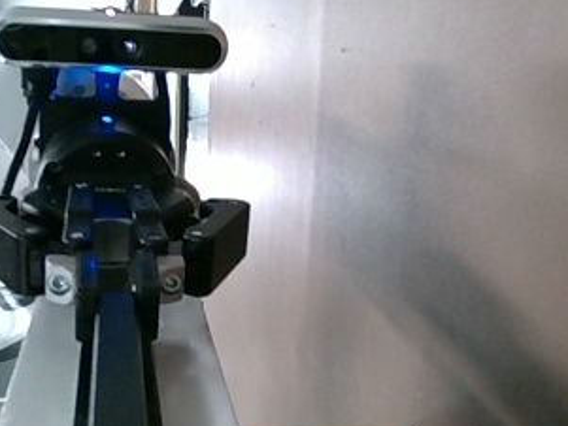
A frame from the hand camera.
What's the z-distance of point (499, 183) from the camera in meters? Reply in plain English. Depth: 0.320 metres.
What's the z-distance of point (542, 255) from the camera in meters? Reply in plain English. Depth: 0.289 metres.
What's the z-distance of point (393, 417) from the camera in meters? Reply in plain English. Depth: 0.441 metres.
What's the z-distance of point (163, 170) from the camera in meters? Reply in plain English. Depth: 0.342 metres.
